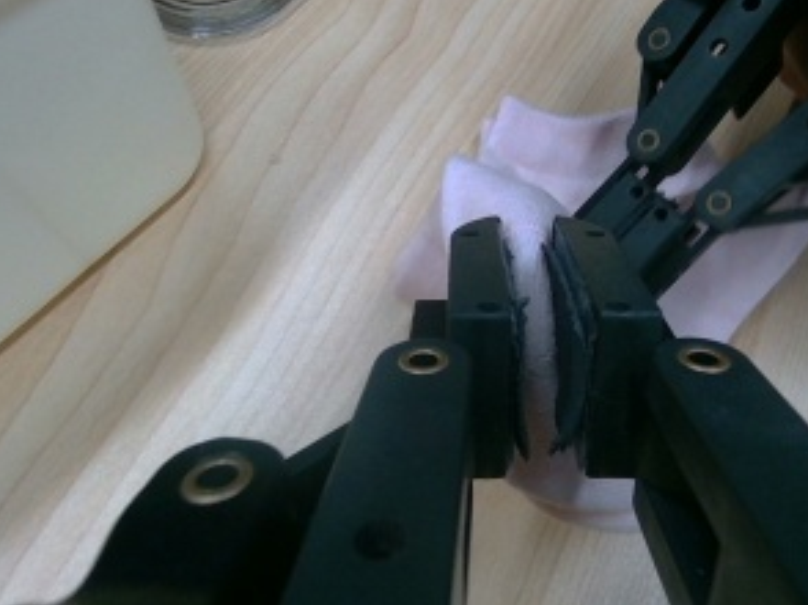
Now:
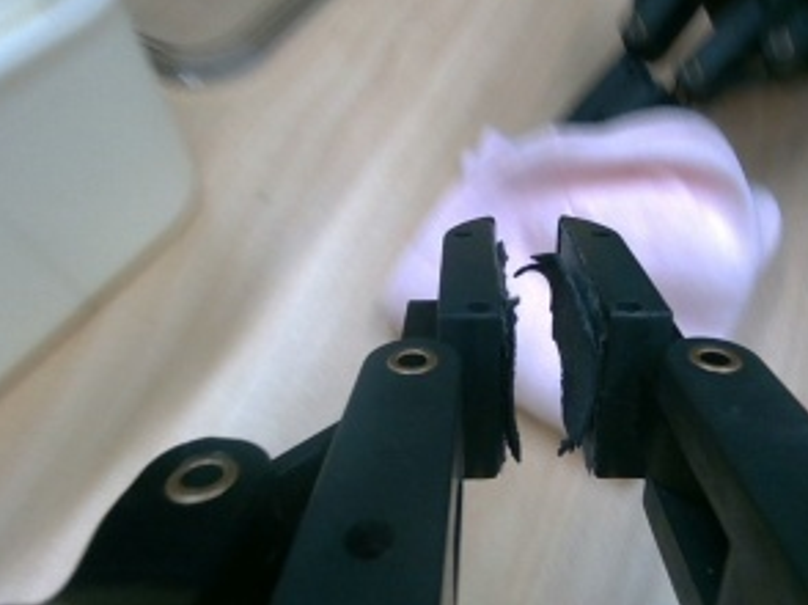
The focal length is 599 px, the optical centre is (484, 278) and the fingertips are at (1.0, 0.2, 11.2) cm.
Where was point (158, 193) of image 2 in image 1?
[161, 148]
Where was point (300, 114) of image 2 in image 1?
[314, 72]
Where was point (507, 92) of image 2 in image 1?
[534, 56]
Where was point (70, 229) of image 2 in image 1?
[66, 182]
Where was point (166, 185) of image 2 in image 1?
[170, 141]
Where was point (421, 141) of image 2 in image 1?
[442, 106]
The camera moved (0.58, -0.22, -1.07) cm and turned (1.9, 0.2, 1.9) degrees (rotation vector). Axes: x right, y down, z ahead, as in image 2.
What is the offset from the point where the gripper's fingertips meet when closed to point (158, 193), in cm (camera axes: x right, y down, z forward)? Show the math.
Same point in image 1: (161, 148)
Lens distortion: small
With the camera's turn undone = (161, 148) rotated by (-1.9, -0.2, -1.9) degrees = (157, 179)
Disparity in y = 179 − 193 = -14 px
Pixels from centre = 179 − 278 = -99 px
Depth = (focal length × move down − pixels from centre × move ahead) ÷ disparity = (599 × (-0.22) − (-99) × (-1.07)) ÷ (-14) = (-131.78 − 105.93) ÷ (-14) = -237.71 ÷ (-14) = 17.0 cm
Right of the camera = (x − centre x) × depth ÷ focal length = (158 − 484) × 17.0 ÷ 599 = -9.3 cm
Down from the camera = (y − centre y) × depth ÷ focal length = (193 − 278) × 17.0 ÷ 599 = -2.4 cm
Offset = (right, down, depth) − fingertips = (-9.3, -2.4, 17.0) − (1.0, 0.2, 11.2) = (-10.3, -2.6, 5.8) cm
Between the fingers? no
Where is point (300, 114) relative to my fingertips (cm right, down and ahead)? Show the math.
Same point in image 1: (314, 72)
Lens distortion: small
With the camera's turn undone = (314, 72) rotated by (-1.9, -0.2, -1.9) degrees = (307, 99)
Disparity in y = 99 − 114 = -15 px
Pixels from centre = 99 − 278 = -179 px
Depth = (focal length × move down − pixels from centre × move ahead) ÷ disparity = (599 × (-0.22) − (-179) × (-1.07)) ÷ (-15) = (-131.78 − 191.53) ÷ (-15) = -323.31 ÷ (-15) = 21.6 cm
Right of the camera = (x − centre x) × depth ÷ focal length = (300 − 484) × 21.6 ÷ 599 = -6.6 cm
Down from the camera = (y − centre y) × depth ÷ focal length = (114 − 278) × 21.6 ÷ 599 = -5.9 cm
Offset = (right, down, depth) − fingertips = (-6.6, -5.9, 21.6) − (1.0, 0.2, 11.2) = (-7.6, -6.1, 10.4) cm
Between the fingers? no
